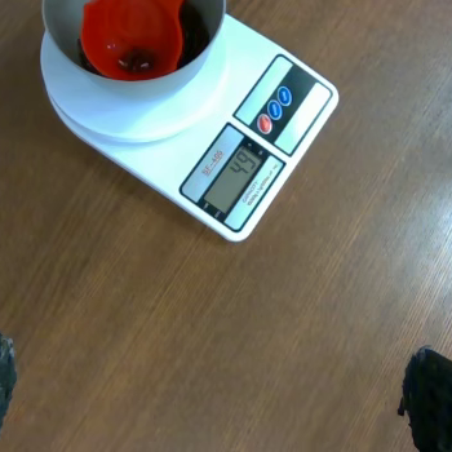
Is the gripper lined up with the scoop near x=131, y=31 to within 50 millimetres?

no

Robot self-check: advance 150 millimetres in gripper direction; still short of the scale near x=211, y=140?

yes

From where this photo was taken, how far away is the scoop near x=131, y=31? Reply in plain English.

The distance from the camera to the scoop near x=131, y=31 is 249 millimetres.

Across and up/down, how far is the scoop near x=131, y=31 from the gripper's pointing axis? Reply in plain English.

The sideways and vertical offset from the gripper's axis to the scoop near x=131, y=31 is 51 millimetres left and 64 millimetres up.

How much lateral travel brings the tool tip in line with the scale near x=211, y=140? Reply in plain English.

I need to move sideways to line up with the scale near x=211, y=140, and the move is 4 millimetres left.

